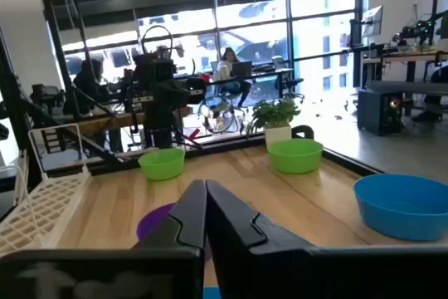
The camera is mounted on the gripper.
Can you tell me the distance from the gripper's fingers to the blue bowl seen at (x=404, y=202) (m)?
0.438
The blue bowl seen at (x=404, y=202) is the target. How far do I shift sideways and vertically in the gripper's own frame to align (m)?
0.319 to the right, then 0.161 down
